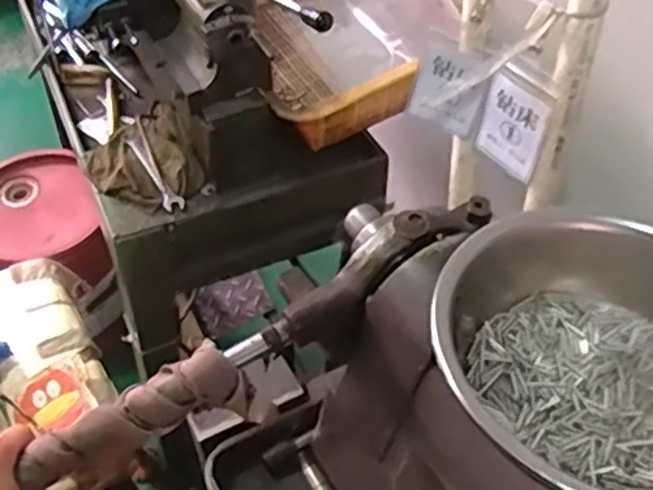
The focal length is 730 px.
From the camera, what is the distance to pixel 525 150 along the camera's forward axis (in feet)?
2.157

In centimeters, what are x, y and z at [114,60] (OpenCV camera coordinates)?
(-35.5, -30.7, 116.5)

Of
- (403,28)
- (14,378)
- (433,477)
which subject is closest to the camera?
(433,477)

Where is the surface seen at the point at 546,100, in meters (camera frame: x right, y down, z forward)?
(0.168, -0.115, 0.612)

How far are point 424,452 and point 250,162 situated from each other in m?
0.497

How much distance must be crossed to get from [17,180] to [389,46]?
81.1 centimetres

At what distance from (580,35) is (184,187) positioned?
0.492 meters

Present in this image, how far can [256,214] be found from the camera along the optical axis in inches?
36.52

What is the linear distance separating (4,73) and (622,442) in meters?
2.342

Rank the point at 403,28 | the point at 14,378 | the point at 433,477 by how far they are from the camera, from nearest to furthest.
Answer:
the point at 433,477 → the point at 14,378 → the point at 403,28

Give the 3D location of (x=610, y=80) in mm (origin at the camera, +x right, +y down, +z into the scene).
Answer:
(290, -175, 828)

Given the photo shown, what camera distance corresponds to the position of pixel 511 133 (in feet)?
2.182

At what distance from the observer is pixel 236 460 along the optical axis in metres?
0.698

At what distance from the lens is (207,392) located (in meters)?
0.504

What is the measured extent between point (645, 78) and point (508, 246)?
0.454m

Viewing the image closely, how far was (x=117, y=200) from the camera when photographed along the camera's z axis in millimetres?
874

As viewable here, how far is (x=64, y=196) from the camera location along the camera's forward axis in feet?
4.648

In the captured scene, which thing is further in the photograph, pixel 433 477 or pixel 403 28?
pixel 403 28

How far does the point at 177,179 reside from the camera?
0.893m

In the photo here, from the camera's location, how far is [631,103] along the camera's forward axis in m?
0.827

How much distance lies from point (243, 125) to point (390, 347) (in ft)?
1.453
